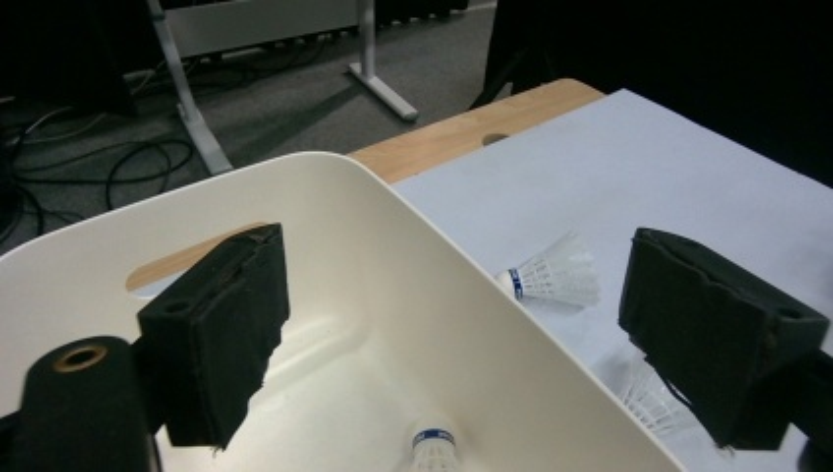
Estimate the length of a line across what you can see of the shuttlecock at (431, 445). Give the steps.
Real size ≈ 2.5 cm
Edges: (413, 445), (454, 445)
Size in pixels = 454 − 413 = 41 px
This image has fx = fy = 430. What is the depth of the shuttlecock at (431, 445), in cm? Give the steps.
Distance from the camera = focal length × real size ÷ size in pixels = 430 × 2.5 ÷ 41 = 26.2 cm
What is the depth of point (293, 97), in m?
1.797
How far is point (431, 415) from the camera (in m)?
0.282
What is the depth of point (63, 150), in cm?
149.4
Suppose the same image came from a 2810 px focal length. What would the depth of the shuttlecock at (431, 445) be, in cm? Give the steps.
Distance from the camera = focal length × real size ÷ size in pixels = 2810 × 2.5 ÷ 41 = 171.3 cm
